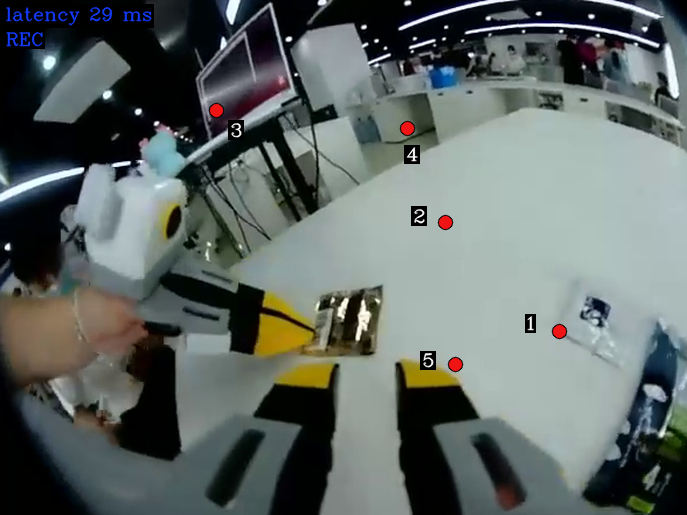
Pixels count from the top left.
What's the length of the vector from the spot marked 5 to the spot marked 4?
Approx. 368.6 cm.

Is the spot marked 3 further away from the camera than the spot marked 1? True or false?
True.

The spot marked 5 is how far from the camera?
Approx. 12.9 cm.

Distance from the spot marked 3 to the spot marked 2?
Approx. 61.7 cm.

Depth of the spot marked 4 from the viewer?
Approx. 314.3 cm.

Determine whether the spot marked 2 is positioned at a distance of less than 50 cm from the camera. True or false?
True.

